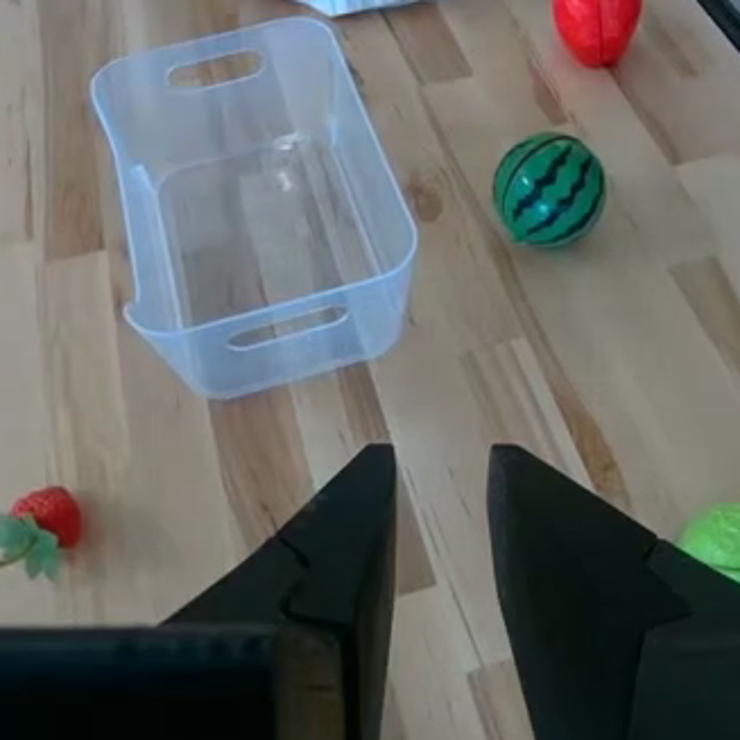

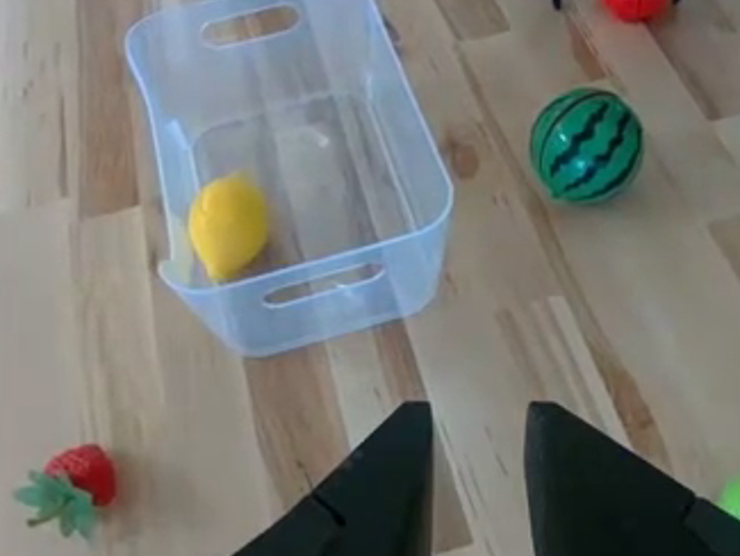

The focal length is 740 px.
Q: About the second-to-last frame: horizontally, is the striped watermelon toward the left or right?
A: right
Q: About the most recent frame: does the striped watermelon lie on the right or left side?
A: right
